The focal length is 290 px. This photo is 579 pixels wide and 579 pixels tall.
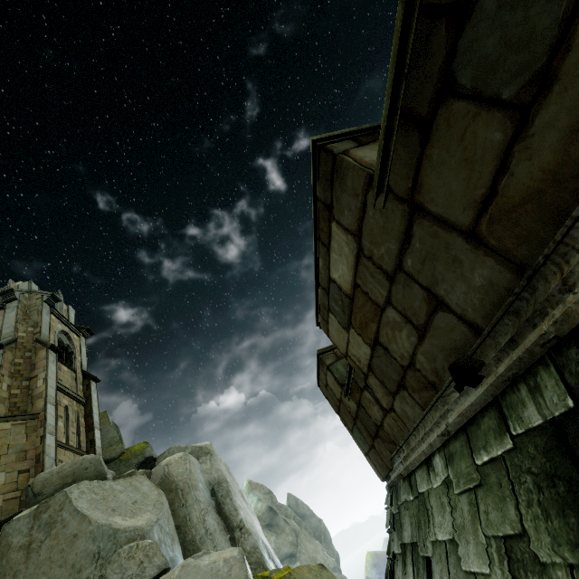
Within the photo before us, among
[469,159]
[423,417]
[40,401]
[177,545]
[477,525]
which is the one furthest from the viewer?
[40,401]

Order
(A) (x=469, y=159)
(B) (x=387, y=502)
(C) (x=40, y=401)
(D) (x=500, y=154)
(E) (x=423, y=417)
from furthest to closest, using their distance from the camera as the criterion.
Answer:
(C) (x=40, y=401) > (B) (x=387, y=502) > (E) (x=423, y=417) > (A) (x=469, y=159) > (D) (x=500, y=154)

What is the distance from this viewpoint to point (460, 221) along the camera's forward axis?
1494 millimetres

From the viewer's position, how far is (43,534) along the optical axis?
30.7 feet

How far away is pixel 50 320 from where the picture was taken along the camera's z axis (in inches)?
762

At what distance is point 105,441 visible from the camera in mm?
20797

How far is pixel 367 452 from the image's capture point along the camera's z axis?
4789 millimetres

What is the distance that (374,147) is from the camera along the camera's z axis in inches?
89.0

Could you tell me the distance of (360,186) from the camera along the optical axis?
6.86 feet

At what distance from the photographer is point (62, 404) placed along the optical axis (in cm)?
1677

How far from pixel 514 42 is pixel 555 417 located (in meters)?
1.35

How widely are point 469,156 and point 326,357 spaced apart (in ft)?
13.2

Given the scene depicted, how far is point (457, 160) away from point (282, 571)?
1698 centimetres

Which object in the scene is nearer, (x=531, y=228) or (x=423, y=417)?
(x=531, y=228)

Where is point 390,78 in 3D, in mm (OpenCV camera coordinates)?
(525, -1099, 1506)

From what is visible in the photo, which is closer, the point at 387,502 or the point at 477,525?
the point at 477,525

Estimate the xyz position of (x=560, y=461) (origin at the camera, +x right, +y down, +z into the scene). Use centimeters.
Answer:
(98, 63, 105)

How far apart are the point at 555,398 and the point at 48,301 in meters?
25.8

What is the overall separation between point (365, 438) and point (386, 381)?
2086 mm

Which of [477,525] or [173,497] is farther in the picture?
[173,497]

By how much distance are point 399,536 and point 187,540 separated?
13862mm

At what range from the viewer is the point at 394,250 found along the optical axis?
204 cm

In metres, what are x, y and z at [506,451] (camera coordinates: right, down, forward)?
(1.02, 0.76, 1.36)
